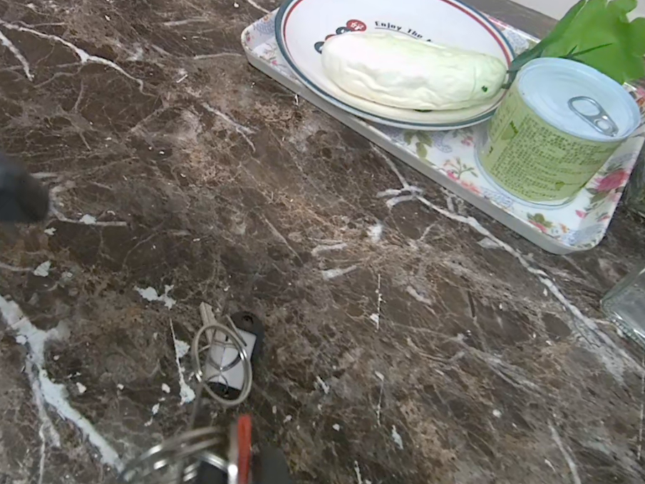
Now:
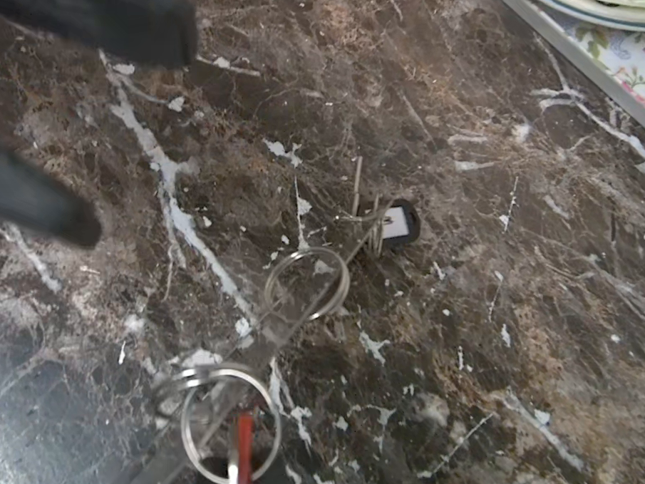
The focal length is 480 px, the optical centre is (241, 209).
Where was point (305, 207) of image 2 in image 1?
[183, 348]
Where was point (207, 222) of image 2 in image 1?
[81, 388]
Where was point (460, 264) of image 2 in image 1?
[342, 372]
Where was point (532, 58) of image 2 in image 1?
[373, 165]
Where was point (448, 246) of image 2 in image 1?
[328, 356]
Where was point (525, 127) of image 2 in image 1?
[378, 227]
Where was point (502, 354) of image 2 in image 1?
[396, 458]
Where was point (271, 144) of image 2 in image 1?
[142, 290]
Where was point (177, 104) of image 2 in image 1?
[43, 269]
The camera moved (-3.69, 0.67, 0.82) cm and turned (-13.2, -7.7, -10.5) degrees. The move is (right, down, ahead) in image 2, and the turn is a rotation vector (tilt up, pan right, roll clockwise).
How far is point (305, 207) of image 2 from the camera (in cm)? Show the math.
Same point in image 1: (183, 348)
Lens distortion: small, but non-square pixels can throw off triangulation
Depth by eye ≈ 25.7 cm
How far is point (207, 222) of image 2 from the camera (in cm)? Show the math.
Same point in image 1: (81, 388)
Lens distortion: small, but non-square pixels can throw off triangulation
Depth by eye ≈ 25.1 cm
